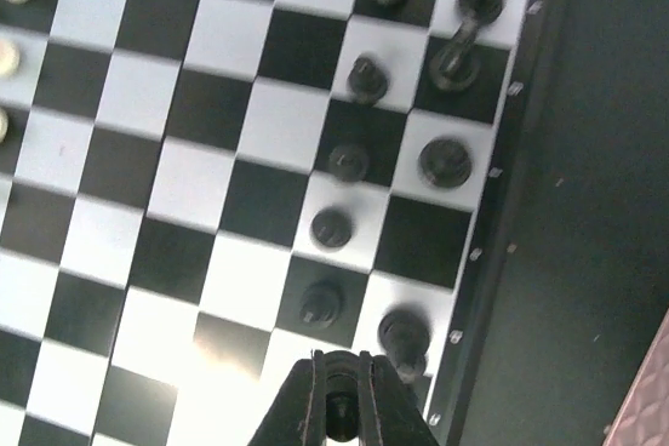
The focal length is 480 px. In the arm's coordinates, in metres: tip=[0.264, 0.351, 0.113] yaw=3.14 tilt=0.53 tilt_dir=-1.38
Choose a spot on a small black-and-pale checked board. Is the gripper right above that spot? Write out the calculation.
Small black-and-pale checked board: at (139, 251)
Going straight down, the gripper lands at: (340, 382)
Gap right in the picture ≈ -0.091 m
Gap up in the picture ≈ 0.026 m
Picture right, in the arm's axes = (cos(yaw), sin(yaw)) = (cos(3.14), sin(3.14)) = (-1.000, 0.002)
Picture up, in the arm's axes = (-sin(yaw), cos(yaw)) = (-0.002, -1.000)
Move = gap right · picture right + gap up · picture up = -0.091 · (-1.000, 0.002) + 0.026 · (-0.002, -1.000) = (0.091, -0.026) m
Goal = tip + move = (0.264, 0.351) + (0.091, -0.026) = (0.355, 0.325) m
Distance to move = √(0.091² + (-0.026)²) = 0.095 m
Lined up (within 0.02 m)? 0.095 ≥ 0.02, so no
